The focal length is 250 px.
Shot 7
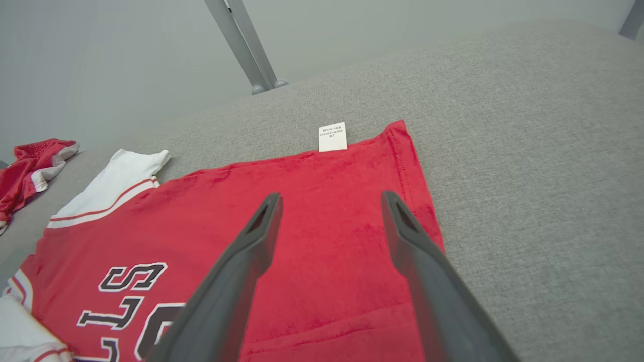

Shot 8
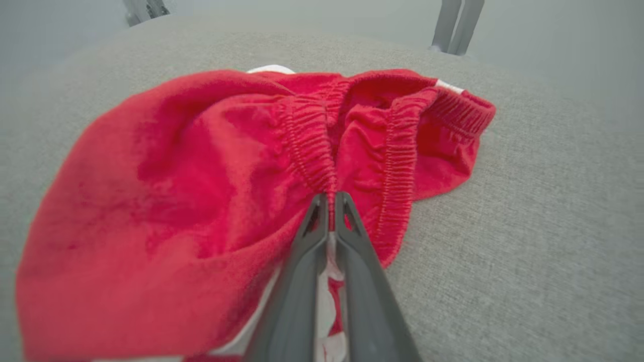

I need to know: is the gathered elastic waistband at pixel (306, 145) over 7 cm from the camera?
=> Yes.
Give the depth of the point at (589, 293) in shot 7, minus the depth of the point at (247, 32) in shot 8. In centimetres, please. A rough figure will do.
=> -20
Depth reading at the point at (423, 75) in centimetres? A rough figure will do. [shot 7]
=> 29
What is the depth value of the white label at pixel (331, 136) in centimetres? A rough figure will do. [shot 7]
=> 24
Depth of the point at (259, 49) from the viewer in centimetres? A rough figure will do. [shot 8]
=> 29
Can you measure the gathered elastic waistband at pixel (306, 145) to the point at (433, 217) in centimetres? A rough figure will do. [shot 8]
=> 8
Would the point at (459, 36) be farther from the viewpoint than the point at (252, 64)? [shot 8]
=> Yes.
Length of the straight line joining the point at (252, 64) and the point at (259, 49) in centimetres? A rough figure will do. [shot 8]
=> 4
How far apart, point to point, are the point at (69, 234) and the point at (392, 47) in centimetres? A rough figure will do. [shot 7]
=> 70
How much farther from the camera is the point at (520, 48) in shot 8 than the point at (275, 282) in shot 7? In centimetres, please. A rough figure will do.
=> 29
